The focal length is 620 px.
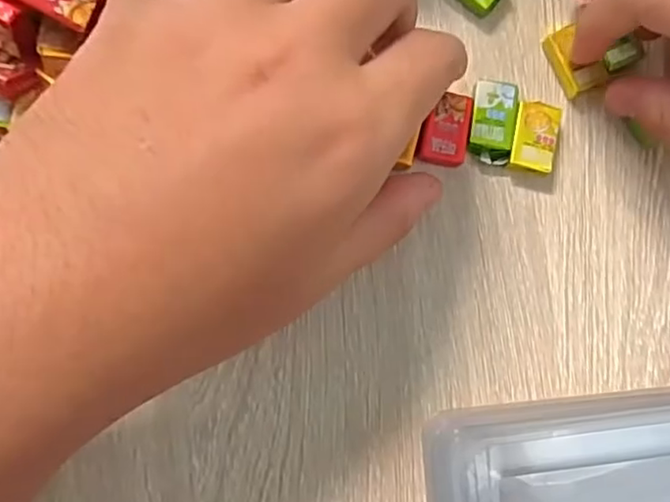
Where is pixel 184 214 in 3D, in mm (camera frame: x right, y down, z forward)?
(-32, -8, 144)

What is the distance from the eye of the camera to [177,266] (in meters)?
0.14

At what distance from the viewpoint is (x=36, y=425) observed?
0.14 m

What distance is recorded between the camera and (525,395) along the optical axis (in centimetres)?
22.2

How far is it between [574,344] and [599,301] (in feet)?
0.06

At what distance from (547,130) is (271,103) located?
118mm

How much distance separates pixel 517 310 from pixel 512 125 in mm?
69

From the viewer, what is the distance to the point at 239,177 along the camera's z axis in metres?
0.15

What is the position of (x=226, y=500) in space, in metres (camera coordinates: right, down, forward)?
(-0.037, 0.087, 0.222)

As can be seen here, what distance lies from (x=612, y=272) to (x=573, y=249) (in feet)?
0.06

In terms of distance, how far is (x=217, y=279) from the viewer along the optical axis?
0.15 metres

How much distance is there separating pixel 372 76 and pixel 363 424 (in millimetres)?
124

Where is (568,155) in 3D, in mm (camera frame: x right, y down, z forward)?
(90, -37, 230)

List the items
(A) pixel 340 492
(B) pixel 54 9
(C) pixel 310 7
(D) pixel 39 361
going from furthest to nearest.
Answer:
(A) pixel 340 492 → (B) pixel 54 9 → (C) pixel 310 7 → (D) pixel 39 361

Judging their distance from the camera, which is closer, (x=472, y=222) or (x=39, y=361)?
(x=39, y=361)

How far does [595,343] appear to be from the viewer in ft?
0.73

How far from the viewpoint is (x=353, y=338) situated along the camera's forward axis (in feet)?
0.74

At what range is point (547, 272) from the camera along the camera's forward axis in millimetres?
226

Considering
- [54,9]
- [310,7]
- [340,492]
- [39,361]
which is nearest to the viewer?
[39,361]

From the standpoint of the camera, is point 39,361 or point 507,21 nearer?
point 39,361

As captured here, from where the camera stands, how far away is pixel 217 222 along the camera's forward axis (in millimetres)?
146

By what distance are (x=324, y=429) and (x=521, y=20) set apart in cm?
17.3
